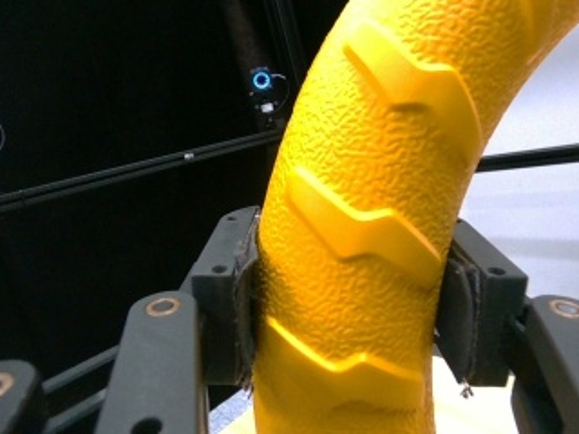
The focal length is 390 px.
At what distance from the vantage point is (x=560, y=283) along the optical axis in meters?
1.485

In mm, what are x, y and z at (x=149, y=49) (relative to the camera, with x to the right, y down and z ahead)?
(-427, -512, 1216)

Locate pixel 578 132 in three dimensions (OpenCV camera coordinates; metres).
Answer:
(0.992, -0.289, 1.298)

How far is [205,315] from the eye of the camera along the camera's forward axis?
7.5cm

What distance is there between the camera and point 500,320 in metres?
0.072

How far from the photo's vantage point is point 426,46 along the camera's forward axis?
62mm

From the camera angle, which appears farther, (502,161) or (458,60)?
(502,161)

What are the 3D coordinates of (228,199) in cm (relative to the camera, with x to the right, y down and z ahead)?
(-21.0, -6.0, 138.7)

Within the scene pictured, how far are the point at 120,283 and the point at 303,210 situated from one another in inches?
48.50

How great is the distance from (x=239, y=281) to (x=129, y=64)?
4.218 feet

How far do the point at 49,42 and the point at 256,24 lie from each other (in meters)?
0.664

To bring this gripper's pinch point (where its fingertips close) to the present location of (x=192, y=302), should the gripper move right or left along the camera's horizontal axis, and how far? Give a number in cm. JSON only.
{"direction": "left", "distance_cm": 3.1}

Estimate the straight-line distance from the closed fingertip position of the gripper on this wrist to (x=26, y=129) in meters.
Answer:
1.150

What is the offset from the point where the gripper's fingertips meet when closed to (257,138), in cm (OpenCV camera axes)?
(-12.2, -28.0, 126.3)

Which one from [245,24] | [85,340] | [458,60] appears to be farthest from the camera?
[245,24]

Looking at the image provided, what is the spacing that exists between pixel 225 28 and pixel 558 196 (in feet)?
4.438

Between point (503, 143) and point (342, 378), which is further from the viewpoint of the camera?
point (503, 143)

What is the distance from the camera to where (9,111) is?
992 millimetres

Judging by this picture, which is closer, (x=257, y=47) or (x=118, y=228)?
(x=118, y=228)

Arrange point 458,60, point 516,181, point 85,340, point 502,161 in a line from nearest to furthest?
point 458,60
point 502,161
point 85,340
point 516,181

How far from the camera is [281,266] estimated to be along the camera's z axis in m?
0.077

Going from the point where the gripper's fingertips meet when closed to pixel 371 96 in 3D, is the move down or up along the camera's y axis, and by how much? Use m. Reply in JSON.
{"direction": "up", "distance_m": 0.027}

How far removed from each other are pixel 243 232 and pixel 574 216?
5.488 feet

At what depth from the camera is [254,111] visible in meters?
1.442

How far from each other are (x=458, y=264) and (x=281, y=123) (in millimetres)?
1401

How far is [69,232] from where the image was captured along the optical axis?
108.7 cm

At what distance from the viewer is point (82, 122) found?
3.601ft
